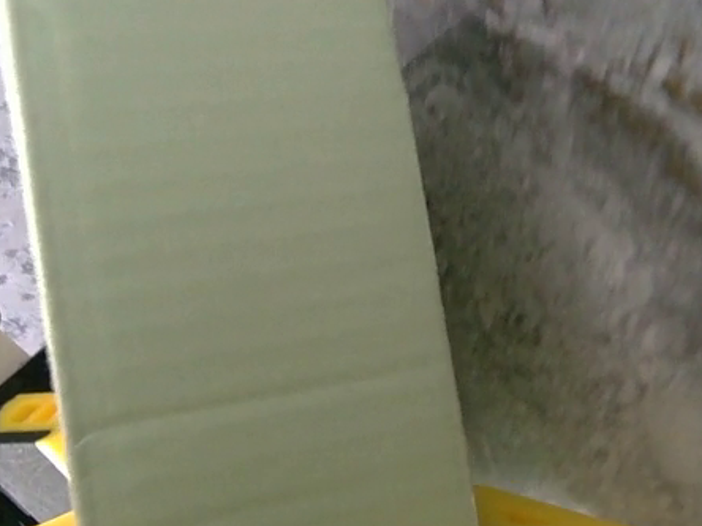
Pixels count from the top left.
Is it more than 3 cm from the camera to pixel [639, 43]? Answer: Yes.
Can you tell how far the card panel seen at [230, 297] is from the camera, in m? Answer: 0.059
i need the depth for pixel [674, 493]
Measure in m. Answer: 0.078
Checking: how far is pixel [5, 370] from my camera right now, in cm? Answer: 23.1
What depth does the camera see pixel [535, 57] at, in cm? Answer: 7.7
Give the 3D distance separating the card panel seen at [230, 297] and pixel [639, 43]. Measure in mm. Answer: 48
